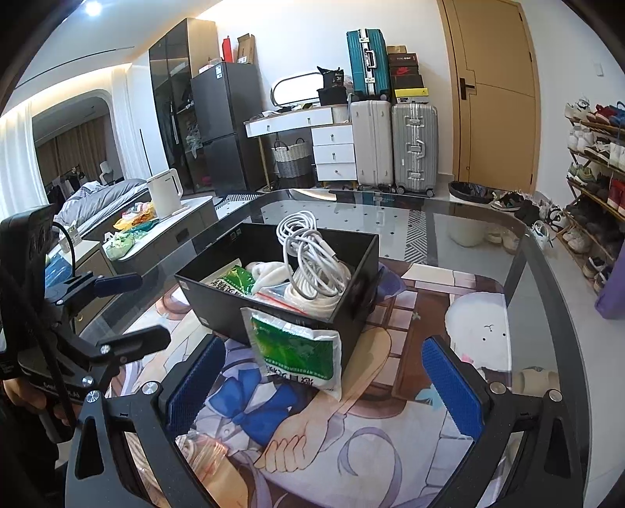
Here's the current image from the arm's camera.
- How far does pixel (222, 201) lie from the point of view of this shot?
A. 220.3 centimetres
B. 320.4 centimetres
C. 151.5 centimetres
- A
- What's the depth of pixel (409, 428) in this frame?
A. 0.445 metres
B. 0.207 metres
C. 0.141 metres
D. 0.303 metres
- C
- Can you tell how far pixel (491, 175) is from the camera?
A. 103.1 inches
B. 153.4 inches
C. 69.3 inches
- C
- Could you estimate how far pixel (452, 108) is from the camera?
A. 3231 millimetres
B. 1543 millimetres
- B
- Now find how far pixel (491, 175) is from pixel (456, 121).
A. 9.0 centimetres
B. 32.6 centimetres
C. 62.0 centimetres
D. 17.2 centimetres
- C
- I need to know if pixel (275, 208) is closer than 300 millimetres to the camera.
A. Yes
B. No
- B
